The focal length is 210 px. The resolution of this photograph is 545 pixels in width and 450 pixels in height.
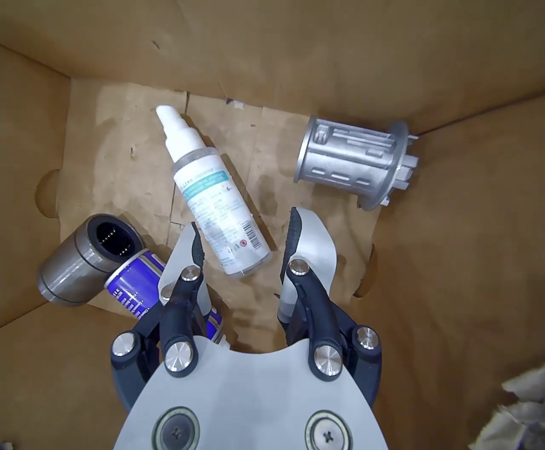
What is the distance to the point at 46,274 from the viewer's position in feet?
0.505

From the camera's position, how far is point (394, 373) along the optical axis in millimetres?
105

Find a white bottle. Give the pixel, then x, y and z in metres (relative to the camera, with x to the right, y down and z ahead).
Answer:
(212, 191), at (-0.030, -0.020, 0.142)

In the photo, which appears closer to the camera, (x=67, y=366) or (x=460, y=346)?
(x=460, y=346)

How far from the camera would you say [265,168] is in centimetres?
16.6

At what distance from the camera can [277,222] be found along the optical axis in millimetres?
173

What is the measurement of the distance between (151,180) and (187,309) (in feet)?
0.469

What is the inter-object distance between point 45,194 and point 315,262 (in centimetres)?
23.7

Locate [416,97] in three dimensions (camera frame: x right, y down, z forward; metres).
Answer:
(0.079, -0.060, 0.091)

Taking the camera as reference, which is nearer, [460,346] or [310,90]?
[460,346]

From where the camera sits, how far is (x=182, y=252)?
99 mm

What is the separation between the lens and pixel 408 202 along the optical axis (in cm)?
13.0

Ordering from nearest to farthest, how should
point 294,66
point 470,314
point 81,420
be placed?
point 470,314, point 294,66, point 81,420

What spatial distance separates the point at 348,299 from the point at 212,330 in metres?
0.119

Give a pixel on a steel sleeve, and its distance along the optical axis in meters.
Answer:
(81, 261), 0.147 meters

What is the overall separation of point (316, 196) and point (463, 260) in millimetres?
101

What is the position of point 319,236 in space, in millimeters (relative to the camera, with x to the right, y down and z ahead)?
(27, 7, 89)

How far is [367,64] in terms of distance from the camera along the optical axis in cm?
8.0

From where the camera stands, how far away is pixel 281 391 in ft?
0.174
